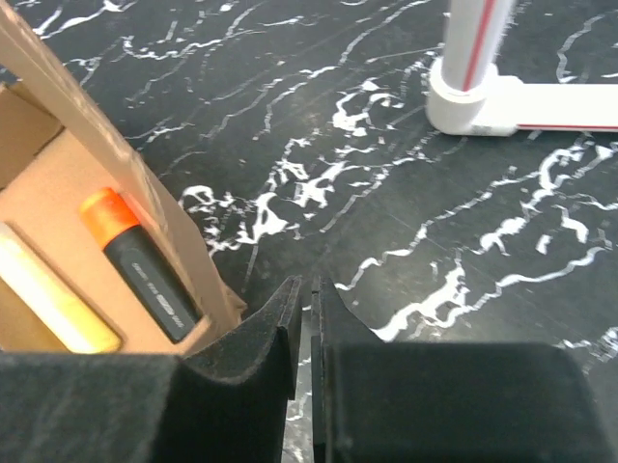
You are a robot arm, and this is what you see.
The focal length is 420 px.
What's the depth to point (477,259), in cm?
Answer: 23.6 cm
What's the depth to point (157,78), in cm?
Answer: 31.2 cm
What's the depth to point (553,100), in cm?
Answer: 22.6 cm
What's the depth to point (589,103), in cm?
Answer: 22.1 cm
